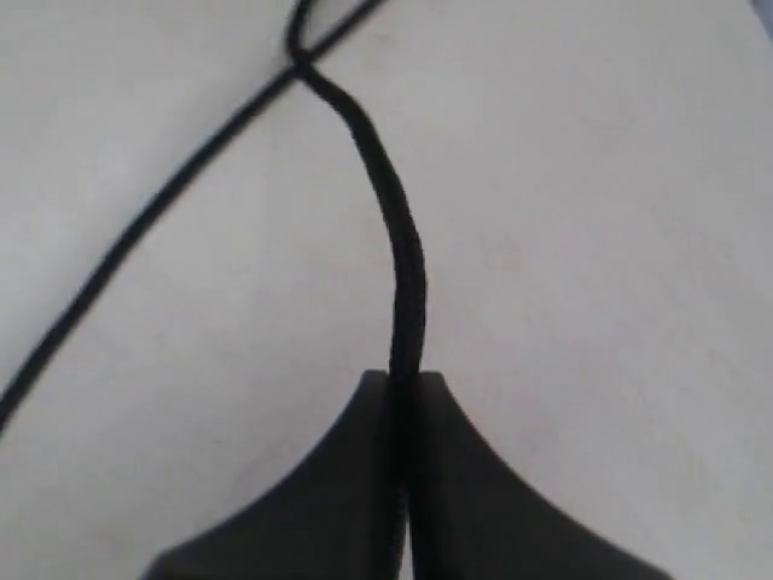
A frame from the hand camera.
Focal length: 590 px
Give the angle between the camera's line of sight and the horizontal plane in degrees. 66 degrees
